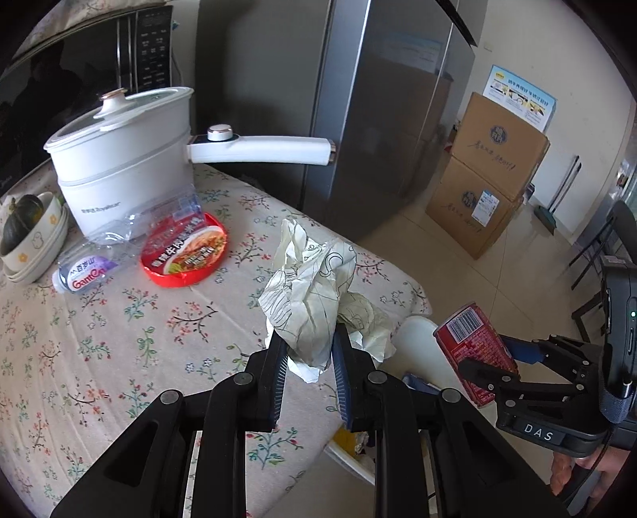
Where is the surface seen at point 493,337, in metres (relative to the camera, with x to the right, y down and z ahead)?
(0.150, 0.057, 0.155)

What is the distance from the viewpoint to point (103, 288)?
22.4cm

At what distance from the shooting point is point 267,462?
0.499 ft

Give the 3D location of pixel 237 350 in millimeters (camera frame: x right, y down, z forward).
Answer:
(-71, 77, 217)

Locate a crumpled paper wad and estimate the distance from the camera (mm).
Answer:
(314,295), 115 mm

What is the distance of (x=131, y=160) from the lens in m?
0.20

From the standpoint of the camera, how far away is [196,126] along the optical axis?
68.9 cm

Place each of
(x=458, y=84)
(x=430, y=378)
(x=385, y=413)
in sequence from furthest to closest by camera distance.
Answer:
(x=458, y=84), (x=430, y=378), (x=385, y=413)

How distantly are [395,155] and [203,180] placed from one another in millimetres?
486

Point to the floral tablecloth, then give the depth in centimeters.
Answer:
(119, 339), 19.3 centimeters

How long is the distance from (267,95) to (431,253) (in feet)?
2.57

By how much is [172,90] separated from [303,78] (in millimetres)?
229

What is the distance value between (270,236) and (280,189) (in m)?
0.28

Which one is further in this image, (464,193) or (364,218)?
(464,193)

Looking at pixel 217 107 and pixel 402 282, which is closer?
pixel 402 282

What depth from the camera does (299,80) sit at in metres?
0.35

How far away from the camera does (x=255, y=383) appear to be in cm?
7.7

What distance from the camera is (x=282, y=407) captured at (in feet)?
0.61

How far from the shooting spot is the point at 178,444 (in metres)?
0.05
